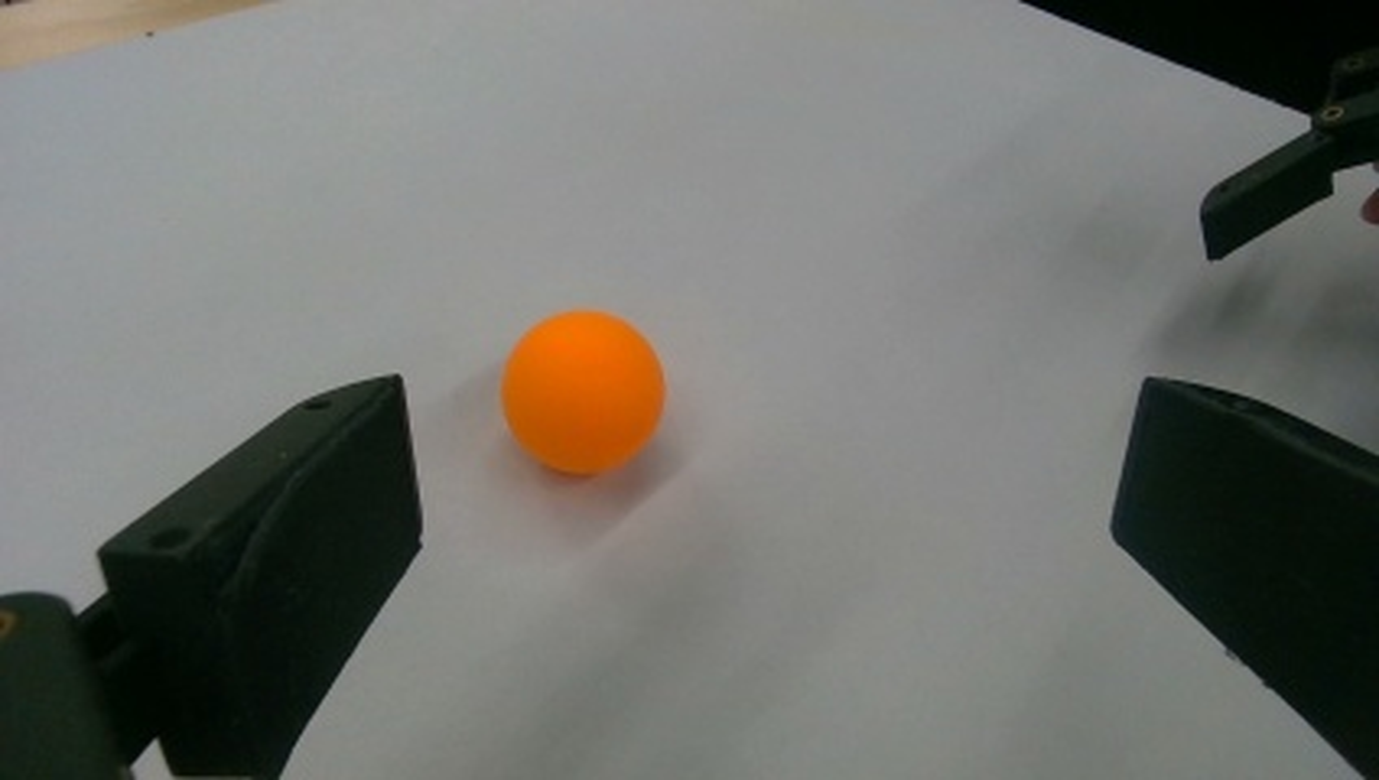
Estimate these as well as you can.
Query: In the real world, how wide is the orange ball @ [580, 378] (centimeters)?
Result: Just about 3.9 cm.
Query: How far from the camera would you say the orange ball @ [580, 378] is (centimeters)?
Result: Maybe 16.3 cm.
